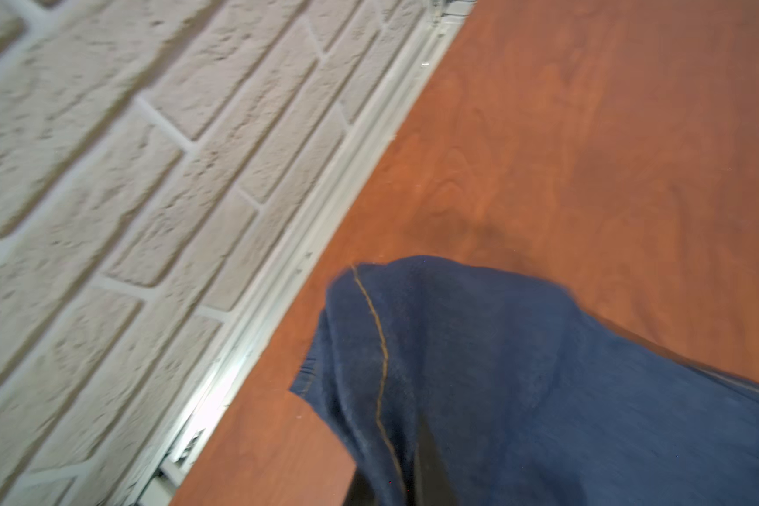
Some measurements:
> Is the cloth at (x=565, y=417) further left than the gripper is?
No.
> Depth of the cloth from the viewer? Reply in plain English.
The camera is 19.9 cm from the cloth.
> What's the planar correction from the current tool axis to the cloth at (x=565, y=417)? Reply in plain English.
The gripper should go 11.4 cm right and 9.5 cm down.
